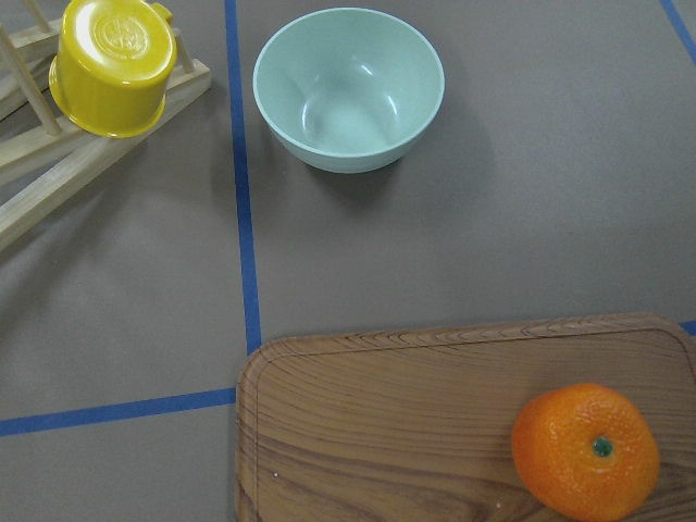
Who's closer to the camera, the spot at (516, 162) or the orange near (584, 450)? The orange near (584, 450) is closer to the camera.
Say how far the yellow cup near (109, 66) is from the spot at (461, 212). It's about 0.251 m.
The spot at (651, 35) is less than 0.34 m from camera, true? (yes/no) no
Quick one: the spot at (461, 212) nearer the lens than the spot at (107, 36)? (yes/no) no
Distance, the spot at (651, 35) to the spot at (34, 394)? Close to 0.568 m.
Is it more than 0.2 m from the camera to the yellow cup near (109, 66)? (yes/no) yes
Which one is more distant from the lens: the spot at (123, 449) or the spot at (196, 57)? the spot at (196, 57)
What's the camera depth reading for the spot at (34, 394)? The depth is 0.321 m.
